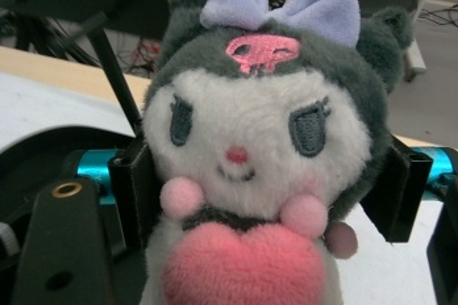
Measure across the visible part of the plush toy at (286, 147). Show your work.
Real span ≈ 6.4 cm
Endpoints: (148, 145), (385, 149)
Span in the image = √((385 − 148)² + (149 − 145)²) = 237 px
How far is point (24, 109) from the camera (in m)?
0.369
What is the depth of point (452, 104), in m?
1.208
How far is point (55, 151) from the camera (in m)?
0.317
